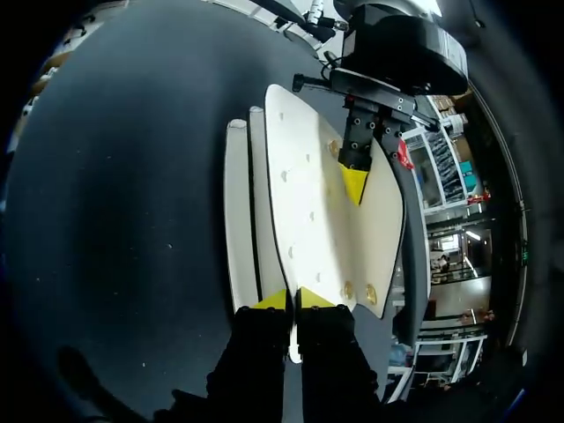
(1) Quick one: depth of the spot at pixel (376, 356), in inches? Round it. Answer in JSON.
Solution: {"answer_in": 13}
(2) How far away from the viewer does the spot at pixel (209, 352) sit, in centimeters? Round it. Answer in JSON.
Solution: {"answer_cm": 12}
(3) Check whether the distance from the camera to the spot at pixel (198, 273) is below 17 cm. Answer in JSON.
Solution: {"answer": true}
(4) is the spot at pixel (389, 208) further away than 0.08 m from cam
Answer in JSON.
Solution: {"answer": true}
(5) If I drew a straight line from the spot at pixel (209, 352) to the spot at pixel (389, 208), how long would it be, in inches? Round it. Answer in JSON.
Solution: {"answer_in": 7}
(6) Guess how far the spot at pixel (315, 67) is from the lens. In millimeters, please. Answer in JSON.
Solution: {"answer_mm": 406}
